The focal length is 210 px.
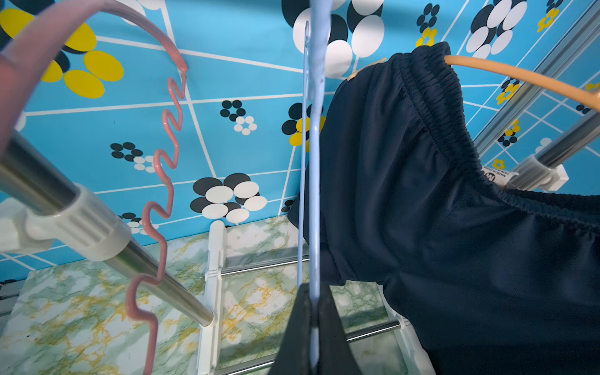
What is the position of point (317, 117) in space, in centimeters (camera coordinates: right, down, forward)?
(0.3, -2.4, 9.1)

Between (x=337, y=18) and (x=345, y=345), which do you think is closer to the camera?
(x=345, y=345)

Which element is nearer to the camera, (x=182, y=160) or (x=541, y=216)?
(x=541, y=216)

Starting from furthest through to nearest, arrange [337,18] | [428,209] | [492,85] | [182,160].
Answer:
1. [492,85]
2. [182,160]
3. [337,18]
4. [428,209]

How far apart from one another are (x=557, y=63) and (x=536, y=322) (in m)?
0.566

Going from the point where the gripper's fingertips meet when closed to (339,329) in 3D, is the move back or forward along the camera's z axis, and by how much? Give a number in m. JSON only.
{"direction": "back", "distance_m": 0.027}

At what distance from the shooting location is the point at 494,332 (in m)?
0.265

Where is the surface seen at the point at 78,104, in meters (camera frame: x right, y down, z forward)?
(-0.293, -0.084, 0.265)

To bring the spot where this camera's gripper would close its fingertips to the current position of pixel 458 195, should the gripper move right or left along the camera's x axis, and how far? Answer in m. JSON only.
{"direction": "right", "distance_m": 0.159}

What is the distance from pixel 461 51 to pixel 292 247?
0.537 metres

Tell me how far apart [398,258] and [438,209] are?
130mm

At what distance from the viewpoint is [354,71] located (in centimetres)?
35.9

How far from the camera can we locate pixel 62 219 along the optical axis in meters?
0.115

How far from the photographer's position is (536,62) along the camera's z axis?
49.0 centimetres

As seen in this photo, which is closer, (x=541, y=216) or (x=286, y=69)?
(x=541, y=216)

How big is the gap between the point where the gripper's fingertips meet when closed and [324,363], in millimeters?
37

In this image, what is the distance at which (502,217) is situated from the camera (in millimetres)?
208

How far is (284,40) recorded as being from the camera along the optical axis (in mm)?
290

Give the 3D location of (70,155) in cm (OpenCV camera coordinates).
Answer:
(-35.0, -2.9, 30.6)

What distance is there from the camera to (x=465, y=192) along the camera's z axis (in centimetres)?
21.8

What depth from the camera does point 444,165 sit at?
0.719ft

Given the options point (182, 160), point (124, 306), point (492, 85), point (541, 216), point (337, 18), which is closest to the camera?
point (541, 216)

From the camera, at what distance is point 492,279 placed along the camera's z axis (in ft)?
0.741

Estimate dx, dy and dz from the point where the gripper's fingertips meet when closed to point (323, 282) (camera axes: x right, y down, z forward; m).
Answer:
(0.033, 0.182, 0.398)

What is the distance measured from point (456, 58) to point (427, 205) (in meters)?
0.150

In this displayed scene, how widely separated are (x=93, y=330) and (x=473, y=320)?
63.8 cm

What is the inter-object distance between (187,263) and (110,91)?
362 mm
